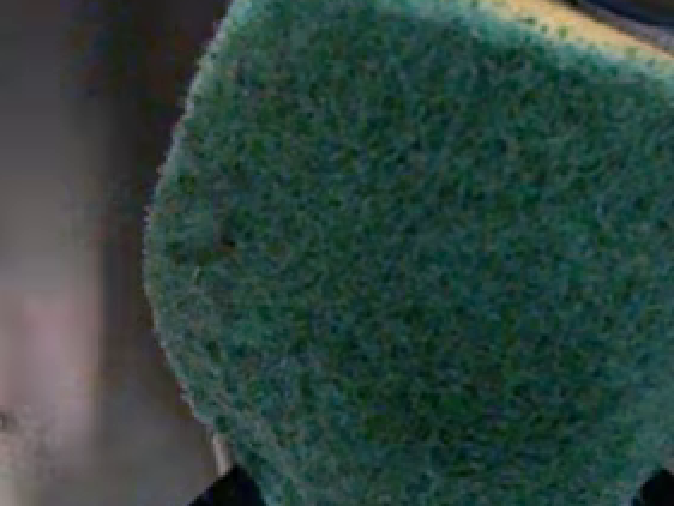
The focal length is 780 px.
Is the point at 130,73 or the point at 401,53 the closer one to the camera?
the point at 401,53

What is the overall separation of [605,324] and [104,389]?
0.208 feet

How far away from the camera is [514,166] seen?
0.07 meters

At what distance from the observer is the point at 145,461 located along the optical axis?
0.11 metres

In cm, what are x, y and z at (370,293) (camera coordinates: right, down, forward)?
(0.3, 0.4, 7.4)

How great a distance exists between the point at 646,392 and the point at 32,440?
0.252ft

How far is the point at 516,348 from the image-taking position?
0.238 ft

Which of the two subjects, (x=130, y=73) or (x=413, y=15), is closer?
(x=413, y=15)

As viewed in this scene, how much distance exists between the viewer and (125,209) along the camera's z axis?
3.67 inches

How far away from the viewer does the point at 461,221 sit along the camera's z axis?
0.07 meters

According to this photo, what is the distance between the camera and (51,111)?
3.50 inches

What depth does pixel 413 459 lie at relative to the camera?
7.8 cm

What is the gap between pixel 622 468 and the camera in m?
0.07

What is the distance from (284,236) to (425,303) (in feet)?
0.05

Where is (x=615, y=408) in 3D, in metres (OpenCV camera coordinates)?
(0.027, 0.015, 0.073)

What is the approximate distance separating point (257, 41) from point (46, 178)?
3.4cm

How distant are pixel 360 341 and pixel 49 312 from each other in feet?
0.14

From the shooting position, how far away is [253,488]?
0.278ft

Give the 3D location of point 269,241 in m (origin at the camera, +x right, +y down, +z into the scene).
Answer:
(-0.006, -0.001, 0.076)

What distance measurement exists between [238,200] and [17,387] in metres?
0.05

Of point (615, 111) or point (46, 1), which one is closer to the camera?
point (615, 111)
